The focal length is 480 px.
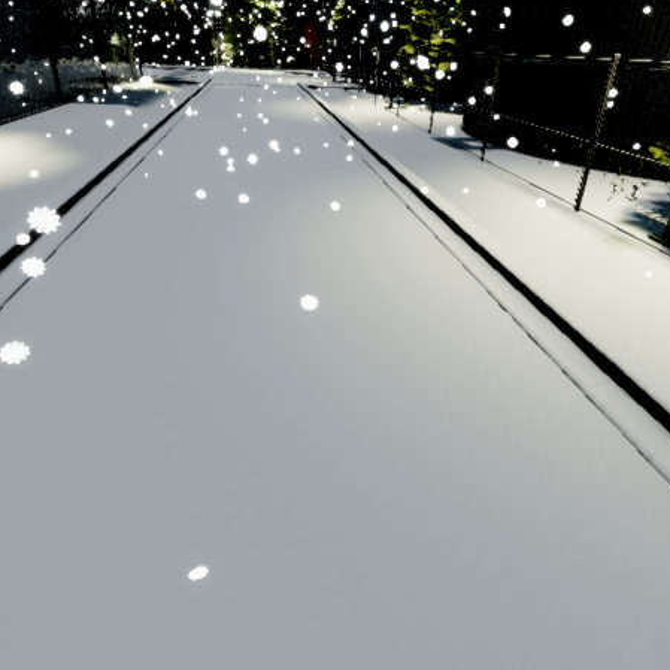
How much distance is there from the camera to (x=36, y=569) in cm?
337

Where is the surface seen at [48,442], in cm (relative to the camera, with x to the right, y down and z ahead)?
(-244, 89, 431)

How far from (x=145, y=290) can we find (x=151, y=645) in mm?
4745

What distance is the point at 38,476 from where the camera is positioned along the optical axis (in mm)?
4012

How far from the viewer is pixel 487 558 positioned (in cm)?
344

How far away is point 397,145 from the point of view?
1741 centimetres

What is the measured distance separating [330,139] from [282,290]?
12.8 meters

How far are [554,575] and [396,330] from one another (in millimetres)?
3231

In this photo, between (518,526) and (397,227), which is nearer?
(518,526)

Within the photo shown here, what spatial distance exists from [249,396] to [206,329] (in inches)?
57.1

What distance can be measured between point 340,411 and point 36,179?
11680 mm

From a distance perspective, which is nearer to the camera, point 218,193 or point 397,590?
point 397,590

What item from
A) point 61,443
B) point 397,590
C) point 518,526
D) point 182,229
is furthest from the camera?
point 182,229

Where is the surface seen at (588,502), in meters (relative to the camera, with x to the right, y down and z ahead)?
(2.03, 1.32, 3.85)

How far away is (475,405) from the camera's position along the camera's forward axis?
4.82 metres

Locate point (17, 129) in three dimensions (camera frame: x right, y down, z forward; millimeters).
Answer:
(-10965, -7181, 16455)

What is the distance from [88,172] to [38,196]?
48.9 inches

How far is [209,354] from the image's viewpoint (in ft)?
17.9

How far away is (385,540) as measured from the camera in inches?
140

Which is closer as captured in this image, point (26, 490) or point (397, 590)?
point (397, 590)

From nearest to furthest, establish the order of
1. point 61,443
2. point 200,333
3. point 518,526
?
point 518,526
point 61,443
point 200,333

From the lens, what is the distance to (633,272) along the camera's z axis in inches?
297

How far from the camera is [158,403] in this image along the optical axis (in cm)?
475
